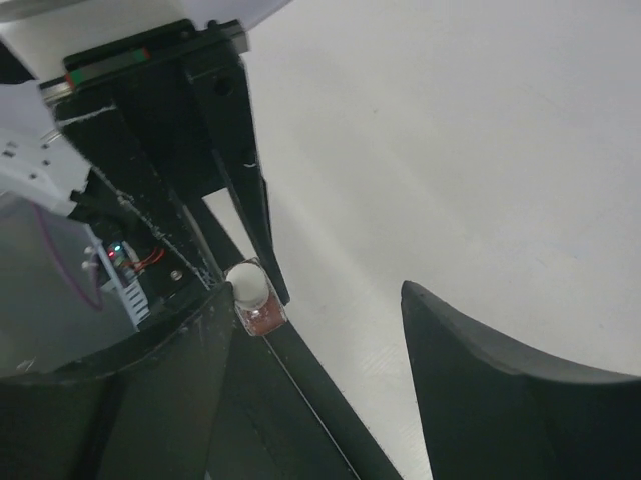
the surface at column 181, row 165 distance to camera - 19.4 cm.
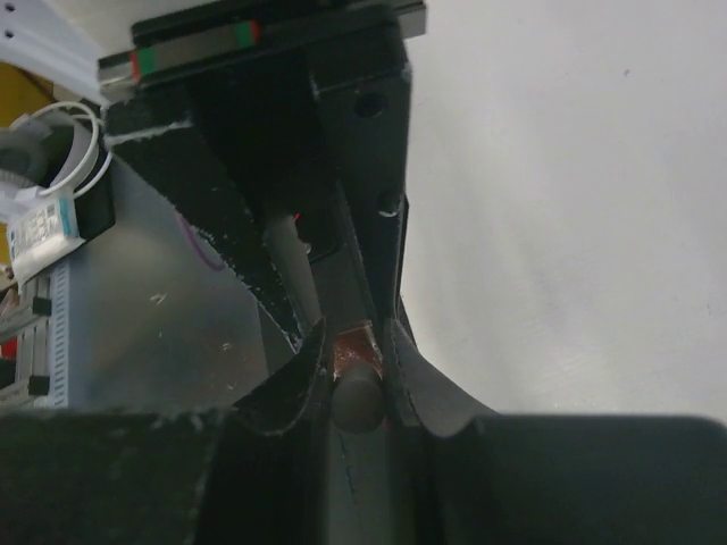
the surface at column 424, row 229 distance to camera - 44.6 cm.
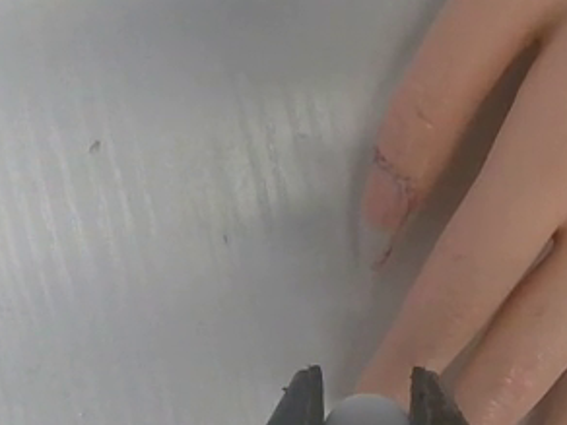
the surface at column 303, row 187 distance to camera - 17.6 cm.
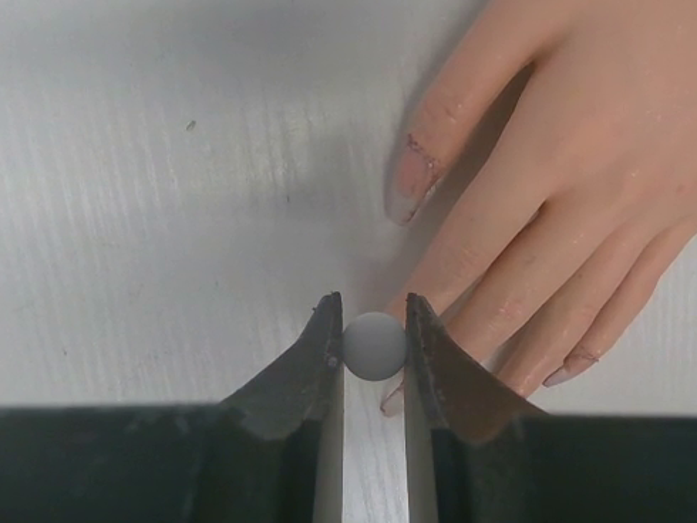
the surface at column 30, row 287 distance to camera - 18.1 cm.
